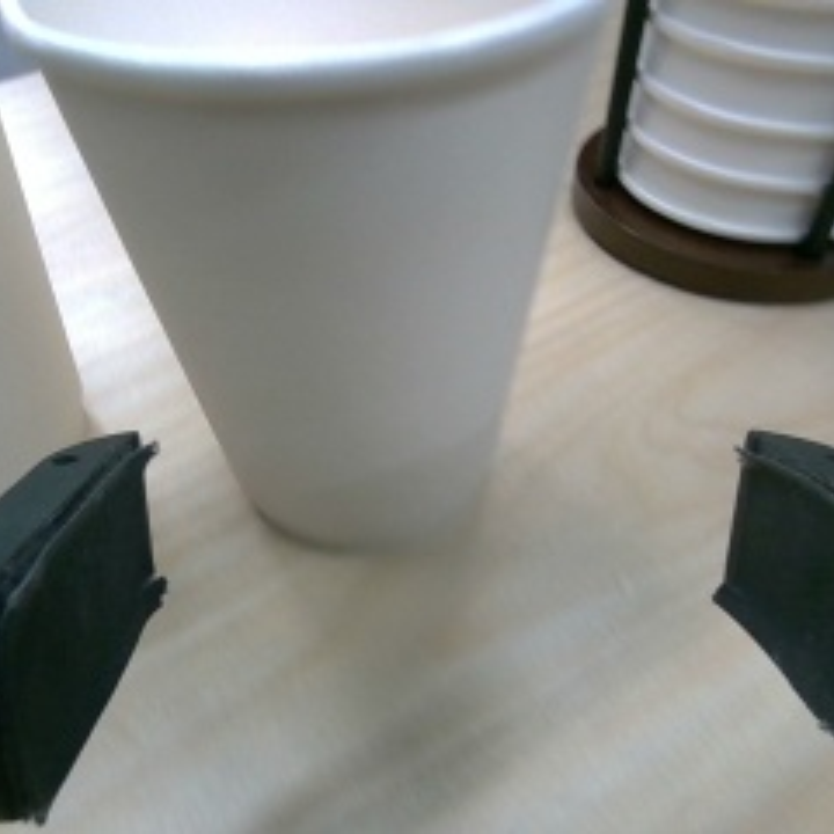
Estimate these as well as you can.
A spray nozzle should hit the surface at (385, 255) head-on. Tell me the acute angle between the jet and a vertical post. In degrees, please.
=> 82
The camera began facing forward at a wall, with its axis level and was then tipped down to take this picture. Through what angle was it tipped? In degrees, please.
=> 47
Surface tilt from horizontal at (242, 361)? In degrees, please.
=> 83
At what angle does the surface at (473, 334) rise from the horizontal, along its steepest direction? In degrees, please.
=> 83
